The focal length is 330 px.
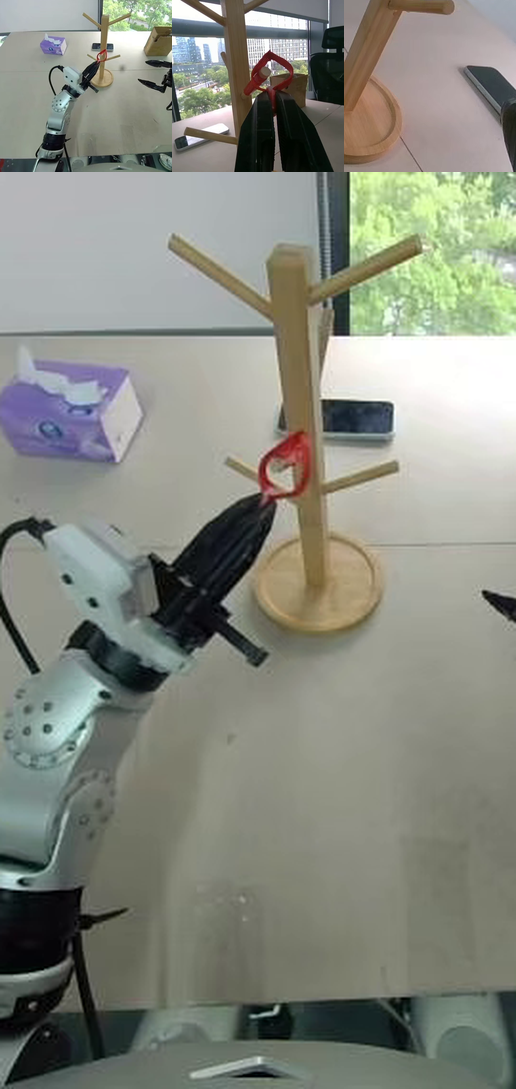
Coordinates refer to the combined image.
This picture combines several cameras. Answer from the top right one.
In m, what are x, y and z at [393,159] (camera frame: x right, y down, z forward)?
(-0.034, 0.068, 0.308)

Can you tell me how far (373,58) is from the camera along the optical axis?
11.26 inches

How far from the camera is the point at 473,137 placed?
1.284 ft

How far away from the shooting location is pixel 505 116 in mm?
108

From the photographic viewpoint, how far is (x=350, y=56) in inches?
11.39

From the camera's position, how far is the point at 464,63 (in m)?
0.528

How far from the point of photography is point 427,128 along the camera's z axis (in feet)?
1.197

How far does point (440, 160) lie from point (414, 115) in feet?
0.196

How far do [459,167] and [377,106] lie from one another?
0.102 meters

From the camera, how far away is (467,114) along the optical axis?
0.423 meters

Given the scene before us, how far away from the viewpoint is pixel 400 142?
330 mm

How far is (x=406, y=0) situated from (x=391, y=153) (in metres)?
0.148

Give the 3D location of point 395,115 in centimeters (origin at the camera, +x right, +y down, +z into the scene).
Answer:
(-3.6, 3.0, 33.9)

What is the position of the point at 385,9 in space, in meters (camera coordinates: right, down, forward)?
(-0.035, -0.060, 0.259)

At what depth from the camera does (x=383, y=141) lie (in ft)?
1.004

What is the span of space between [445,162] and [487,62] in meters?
0.267

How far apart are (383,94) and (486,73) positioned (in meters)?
0.208
